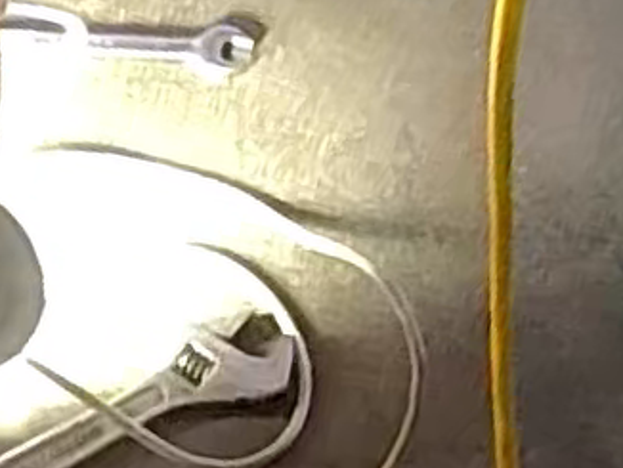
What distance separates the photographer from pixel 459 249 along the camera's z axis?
0.873 meters

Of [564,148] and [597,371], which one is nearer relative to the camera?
[597,371]

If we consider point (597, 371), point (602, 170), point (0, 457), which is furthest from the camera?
point (602, 170)

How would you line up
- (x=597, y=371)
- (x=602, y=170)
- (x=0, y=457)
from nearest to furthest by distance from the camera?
1. (x=0, y=457)
2. (x=597, y=371)
3. (x=602, y=170)

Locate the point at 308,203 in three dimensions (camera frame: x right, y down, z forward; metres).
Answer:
(-0.002, -0.022, 0.899)

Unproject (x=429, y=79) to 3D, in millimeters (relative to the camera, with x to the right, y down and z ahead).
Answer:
(88, -116, 963)

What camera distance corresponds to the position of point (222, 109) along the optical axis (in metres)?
0.937

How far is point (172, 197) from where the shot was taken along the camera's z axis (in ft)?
2.868

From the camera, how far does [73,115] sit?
0.913m

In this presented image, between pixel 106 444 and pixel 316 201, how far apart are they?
24.2 centimetres

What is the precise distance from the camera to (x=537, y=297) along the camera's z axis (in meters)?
0.880

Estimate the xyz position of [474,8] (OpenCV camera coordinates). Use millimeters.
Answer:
(126, -175, 996)

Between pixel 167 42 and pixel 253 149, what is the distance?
11.8 centimetres

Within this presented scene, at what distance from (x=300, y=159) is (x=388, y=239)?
0.090m

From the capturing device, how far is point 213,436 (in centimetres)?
77.6

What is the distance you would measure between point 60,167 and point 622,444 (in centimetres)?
41.7

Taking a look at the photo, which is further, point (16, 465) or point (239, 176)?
point (239, 176)

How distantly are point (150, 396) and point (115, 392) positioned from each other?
0.071 ft

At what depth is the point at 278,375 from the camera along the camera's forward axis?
807 mm

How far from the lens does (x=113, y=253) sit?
0.834 metres

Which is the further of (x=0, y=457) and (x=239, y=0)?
(x=239, y=0)

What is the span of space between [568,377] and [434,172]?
176 millimetres

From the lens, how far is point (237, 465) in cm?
76.8
